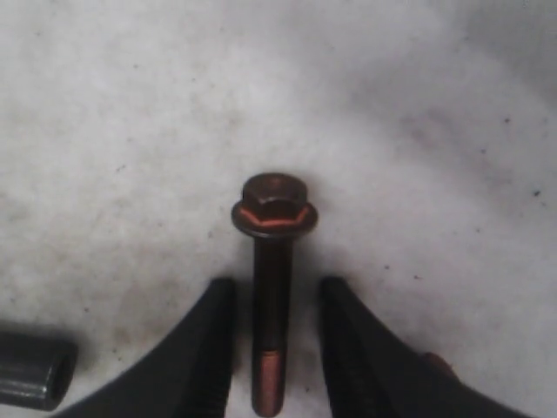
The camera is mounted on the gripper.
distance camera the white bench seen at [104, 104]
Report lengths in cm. Approximately 9.6 centimeters.
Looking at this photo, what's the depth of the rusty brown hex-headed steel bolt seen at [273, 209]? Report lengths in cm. Approximately 9.4 centimeters.
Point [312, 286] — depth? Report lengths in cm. Approximately 11.3 centimeters.
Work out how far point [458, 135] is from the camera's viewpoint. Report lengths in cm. Approximately 9.8 centimeters.
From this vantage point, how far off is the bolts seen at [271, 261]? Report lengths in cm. Approximately 10.1 centimeters.
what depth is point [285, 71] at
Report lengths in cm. Approximately 9.3 centimeters.
